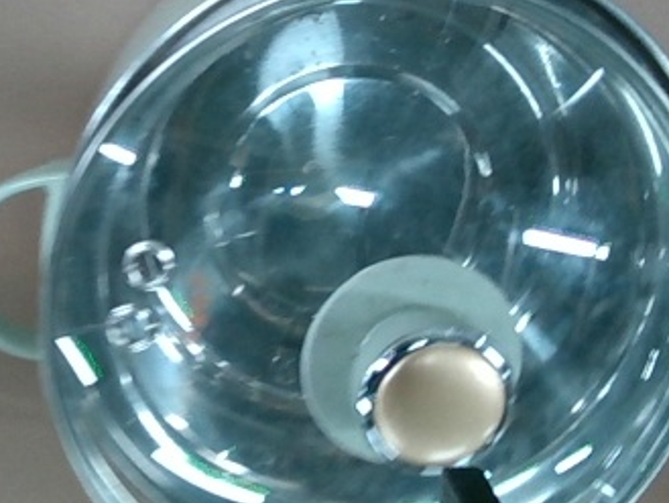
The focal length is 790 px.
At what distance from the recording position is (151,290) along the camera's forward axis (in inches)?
11.59

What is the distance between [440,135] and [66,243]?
0.165 metres

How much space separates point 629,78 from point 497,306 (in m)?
0.095

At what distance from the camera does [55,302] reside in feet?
0.863

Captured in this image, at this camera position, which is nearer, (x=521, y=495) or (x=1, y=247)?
(x=521, y=495)

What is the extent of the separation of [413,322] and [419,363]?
0.046ft

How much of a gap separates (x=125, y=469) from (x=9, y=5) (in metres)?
0.215

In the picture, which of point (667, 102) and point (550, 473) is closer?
point (667, 102)

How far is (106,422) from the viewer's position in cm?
28.2

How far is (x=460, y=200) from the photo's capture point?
0.353 m

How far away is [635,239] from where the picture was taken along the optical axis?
309 millimetres

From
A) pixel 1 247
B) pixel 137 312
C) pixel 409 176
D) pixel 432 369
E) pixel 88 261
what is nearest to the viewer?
pixel 432 369

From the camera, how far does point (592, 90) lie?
11.45 inches

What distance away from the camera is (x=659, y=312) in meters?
0.308

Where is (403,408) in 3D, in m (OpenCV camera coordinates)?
(0.018, 0.043, 0.224)

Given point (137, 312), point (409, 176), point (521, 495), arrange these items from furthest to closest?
point (409, 176)
point (521, 495)
point (137, 312)

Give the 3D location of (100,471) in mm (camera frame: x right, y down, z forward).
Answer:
(-82, 77, 277)

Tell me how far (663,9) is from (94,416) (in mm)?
335

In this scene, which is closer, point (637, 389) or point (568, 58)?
point (568, 58)

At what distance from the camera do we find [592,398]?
31.7cm

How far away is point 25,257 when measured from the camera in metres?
0.388

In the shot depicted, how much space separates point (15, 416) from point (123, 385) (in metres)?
0.164

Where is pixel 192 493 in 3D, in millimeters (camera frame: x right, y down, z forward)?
(-54, 91, 301)
